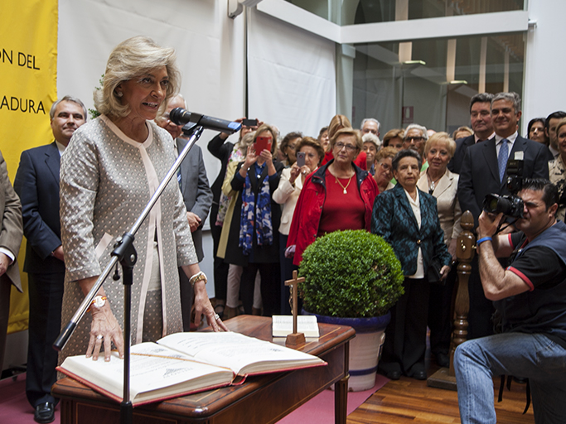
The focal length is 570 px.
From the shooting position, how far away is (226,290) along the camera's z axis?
198 inches

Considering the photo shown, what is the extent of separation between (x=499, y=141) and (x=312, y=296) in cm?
171

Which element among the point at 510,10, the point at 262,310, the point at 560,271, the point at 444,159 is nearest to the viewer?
the point at 560,271

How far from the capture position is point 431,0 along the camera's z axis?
7059 mm

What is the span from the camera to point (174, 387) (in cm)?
125

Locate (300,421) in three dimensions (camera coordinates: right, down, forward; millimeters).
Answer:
(91, 1107, 2986)

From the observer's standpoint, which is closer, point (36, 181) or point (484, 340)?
point (484, 340)

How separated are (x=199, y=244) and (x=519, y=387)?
2247mm

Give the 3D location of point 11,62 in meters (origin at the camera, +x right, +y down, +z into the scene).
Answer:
(-1.63, -0.90, 3.37)

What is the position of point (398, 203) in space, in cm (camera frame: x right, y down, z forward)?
(75, -6, 372)

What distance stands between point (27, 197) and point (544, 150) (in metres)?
3.18

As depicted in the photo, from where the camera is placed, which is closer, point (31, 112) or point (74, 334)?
point (74, 334)

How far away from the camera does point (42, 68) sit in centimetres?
360

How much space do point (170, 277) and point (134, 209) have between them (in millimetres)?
259

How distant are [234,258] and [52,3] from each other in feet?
7.31

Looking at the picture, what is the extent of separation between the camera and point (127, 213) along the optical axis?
5.36 feet

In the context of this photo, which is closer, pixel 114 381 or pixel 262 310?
pixel 114 381

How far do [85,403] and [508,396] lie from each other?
2896 millimetres

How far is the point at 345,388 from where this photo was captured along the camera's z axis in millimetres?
2060

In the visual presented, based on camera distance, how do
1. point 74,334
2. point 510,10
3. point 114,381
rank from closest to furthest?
point 114,381 < point 74,334 < point 510,10

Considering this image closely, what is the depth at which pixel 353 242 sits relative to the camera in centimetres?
336

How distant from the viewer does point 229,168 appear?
472cm

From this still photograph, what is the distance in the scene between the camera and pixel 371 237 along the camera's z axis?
3.43 meters
